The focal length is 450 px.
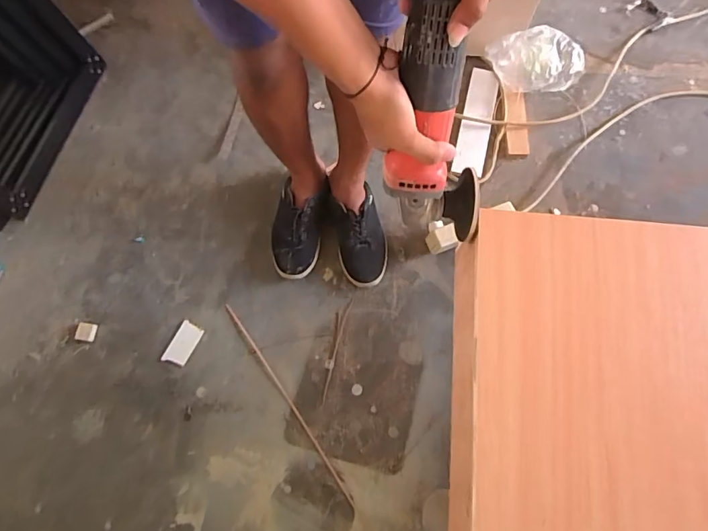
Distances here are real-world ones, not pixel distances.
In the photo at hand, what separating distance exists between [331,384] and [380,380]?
0.336 feet

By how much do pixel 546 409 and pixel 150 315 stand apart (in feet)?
2.682

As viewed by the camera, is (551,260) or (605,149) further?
(605,149)

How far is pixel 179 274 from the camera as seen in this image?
98.9 cm

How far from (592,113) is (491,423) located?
3.200 ft

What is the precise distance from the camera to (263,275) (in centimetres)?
100.3

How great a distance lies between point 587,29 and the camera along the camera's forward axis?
1.206 metres

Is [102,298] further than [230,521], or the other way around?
[102,298]

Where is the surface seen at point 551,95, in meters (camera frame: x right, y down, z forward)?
(0.486, -0.420, 1.106)

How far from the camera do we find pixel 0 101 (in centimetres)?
104.8

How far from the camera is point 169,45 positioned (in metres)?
1.203

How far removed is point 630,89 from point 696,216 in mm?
355

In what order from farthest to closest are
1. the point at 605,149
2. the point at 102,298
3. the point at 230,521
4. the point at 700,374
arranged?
the point at 605,149 > the point at 102,298 > the point at 230,521 > the point at 700,374

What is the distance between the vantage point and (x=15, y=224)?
41.29 inches

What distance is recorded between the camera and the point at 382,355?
0.948 metres

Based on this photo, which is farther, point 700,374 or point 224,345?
point 224,345

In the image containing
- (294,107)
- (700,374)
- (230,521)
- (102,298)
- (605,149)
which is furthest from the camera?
(605,149)

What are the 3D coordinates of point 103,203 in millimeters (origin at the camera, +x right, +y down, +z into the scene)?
(-588, -144, 1054)

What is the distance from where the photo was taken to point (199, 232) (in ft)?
3.352

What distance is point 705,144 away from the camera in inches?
42.98

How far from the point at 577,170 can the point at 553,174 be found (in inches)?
2.64

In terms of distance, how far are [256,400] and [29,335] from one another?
1.672 ft

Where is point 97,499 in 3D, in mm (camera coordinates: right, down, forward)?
(-500, 456, 874)
